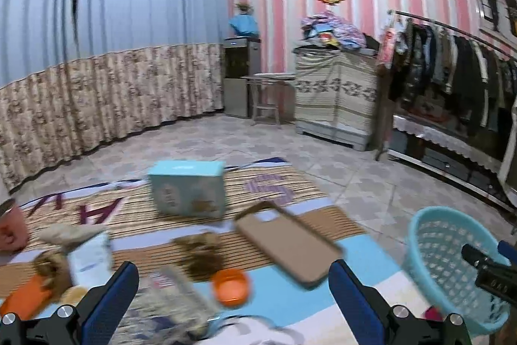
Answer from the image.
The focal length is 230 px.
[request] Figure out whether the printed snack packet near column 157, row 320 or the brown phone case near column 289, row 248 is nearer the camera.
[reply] The printed snack packet.
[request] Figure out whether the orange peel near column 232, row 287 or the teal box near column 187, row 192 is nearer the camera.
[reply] The orange peel.
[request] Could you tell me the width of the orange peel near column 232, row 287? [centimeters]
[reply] Roughly 3.9 cm.
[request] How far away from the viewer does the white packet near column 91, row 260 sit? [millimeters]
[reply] Roughly 226 mm.
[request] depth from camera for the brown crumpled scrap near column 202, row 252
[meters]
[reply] Roughly 0.234 m.
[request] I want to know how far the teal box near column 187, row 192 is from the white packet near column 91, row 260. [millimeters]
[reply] Roughly 158 mm.
